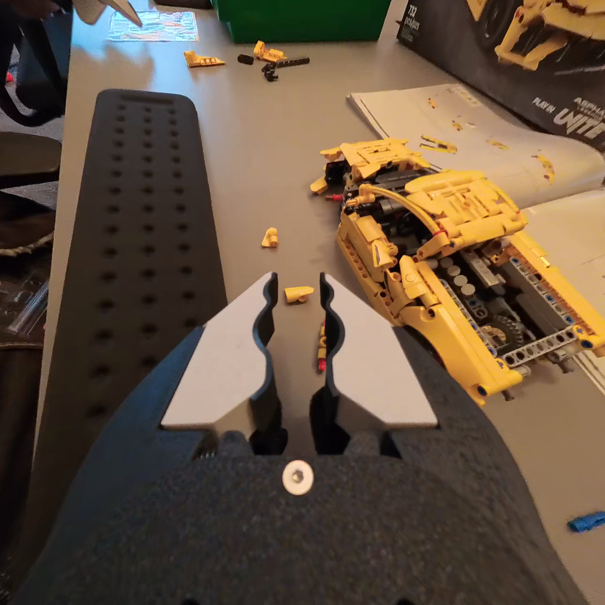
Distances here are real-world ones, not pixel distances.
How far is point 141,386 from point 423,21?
0.647 meters

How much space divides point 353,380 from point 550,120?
49.4 centimetres

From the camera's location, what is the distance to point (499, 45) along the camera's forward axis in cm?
35.4

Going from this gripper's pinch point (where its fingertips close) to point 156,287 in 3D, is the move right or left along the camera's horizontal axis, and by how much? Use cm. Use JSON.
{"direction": "left", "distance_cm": 9.8}

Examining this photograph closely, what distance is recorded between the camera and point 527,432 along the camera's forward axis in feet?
0.549

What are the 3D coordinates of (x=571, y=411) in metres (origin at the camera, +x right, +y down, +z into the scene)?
(0.186, 0.075, 0.176)

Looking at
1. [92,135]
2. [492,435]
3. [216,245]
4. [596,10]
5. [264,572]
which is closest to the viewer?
[264,572]

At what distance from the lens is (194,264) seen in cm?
18.6

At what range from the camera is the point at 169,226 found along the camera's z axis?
0.650 ft

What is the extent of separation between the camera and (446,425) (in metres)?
0.062

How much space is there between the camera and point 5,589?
0.117m

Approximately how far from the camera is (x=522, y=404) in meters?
0.176

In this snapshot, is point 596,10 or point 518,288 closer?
point 518,288

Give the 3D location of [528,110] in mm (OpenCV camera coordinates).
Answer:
(316, -269, 354)

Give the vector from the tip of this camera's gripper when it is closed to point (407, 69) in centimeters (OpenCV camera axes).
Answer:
(17.3, -36.8, 26.5)

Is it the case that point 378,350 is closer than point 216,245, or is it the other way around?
point 378,350

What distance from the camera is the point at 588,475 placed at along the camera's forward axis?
158 millimetres

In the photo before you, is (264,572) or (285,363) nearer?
(264,572)

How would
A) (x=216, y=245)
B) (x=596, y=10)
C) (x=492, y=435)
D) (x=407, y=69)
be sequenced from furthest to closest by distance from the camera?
(x=407, y=69)
(x=596, y=10)
(x=216, y=245)
(x=492, y=435)

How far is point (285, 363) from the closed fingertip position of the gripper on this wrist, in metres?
0.064

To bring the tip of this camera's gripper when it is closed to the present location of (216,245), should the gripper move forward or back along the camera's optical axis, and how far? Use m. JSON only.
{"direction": "forward", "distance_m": 0.059}

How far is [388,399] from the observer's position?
0.069m

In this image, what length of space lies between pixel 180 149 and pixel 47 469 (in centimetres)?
25.9

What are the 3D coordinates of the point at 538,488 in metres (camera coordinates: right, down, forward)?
(0.142, 0.112, 0.153)

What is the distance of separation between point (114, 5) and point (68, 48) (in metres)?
0.671

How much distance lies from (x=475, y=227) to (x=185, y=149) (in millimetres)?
261

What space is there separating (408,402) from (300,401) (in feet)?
0.360
